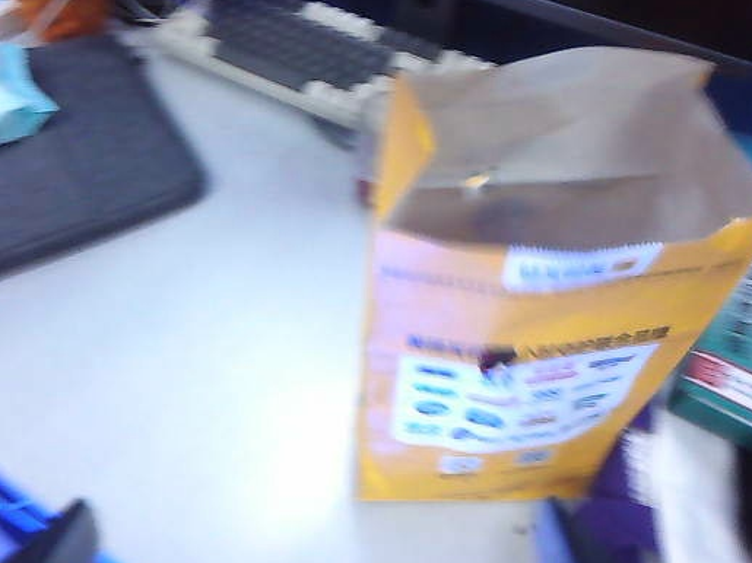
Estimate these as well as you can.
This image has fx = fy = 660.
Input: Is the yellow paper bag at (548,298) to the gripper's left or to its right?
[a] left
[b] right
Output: [b]
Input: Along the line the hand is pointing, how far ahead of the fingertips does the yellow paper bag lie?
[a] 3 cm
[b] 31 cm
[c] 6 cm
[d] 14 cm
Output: [d]
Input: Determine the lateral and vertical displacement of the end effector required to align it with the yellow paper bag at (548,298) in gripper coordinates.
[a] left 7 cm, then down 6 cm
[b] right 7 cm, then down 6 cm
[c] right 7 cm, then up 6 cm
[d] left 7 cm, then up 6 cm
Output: [b]
